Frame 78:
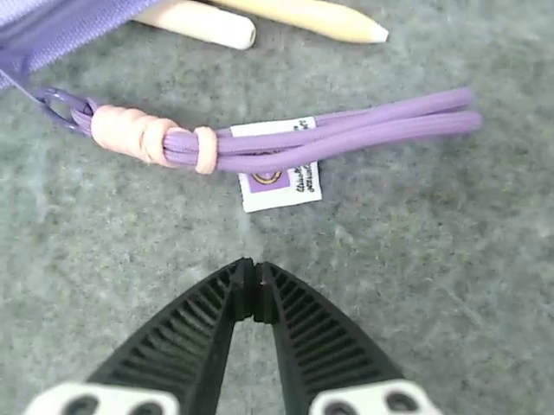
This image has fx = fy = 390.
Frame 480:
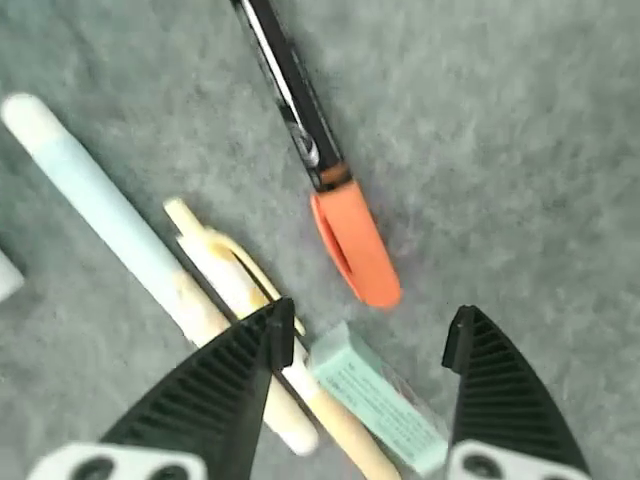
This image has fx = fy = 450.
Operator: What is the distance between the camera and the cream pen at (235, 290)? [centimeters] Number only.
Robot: 13.2
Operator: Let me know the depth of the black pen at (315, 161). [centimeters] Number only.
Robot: 12.1
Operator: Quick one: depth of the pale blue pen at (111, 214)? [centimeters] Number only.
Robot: 12.4
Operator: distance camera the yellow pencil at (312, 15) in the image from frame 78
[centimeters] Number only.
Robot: 13.9
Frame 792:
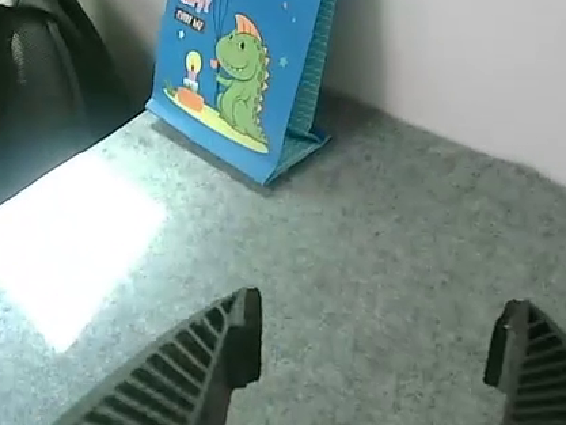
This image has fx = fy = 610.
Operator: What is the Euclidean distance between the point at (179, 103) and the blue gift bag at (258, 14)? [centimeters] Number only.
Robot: 13.6
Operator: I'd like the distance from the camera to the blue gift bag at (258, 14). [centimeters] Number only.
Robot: 51.7
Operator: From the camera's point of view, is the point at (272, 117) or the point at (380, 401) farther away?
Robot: point at (272, 117)
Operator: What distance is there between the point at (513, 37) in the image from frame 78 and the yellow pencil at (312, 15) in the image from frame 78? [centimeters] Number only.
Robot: 7.3
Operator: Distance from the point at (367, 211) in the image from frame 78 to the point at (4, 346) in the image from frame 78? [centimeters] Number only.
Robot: 14.0
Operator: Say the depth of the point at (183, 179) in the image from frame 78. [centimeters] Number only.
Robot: 14.5
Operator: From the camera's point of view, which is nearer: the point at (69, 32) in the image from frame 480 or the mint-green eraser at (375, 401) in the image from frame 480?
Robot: point at (69, 32) in the image from frame 480
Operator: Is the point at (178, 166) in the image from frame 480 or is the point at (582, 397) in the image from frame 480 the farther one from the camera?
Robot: point at (582, 397) in the image from frame 480
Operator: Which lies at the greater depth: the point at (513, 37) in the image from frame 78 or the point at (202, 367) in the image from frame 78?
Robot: point at (513, 37) in the image from frame 78
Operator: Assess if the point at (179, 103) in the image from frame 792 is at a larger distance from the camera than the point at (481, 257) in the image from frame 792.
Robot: yes
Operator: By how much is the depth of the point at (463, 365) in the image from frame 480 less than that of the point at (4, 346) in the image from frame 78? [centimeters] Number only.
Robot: 3.7
